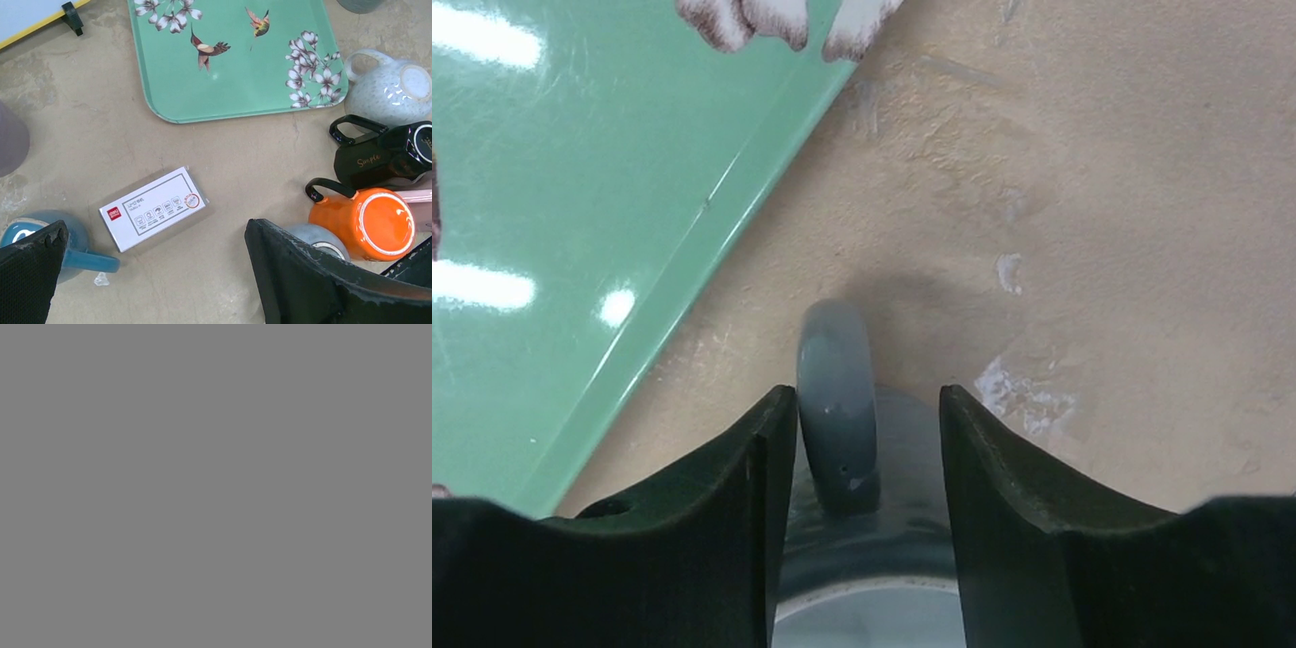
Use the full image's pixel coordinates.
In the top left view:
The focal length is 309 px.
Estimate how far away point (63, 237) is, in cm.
14.5
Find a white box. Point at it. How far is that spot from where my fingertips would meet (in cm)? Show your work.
Where the fingertips would meet: at (163, 226), depth ≈ 14.8 cm
White box: at (153, 208), depth ≈ 35.1 cm
Ahead = object depth - fingertip depth = 35.1 - 14.8 = 20.3 cm
Right of the fingertips ≈ -2.2 cm
Down from the fingertips ≈ 1.4 cm
Total distance = sqrt(ahead^2 + right^2 + down^2) = sqrt(20.3^2 + (-2.2)^2 + 1.4^2) = 20.5 cm
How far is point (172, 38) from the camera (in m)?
0.440
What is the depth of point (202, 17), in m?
0.456
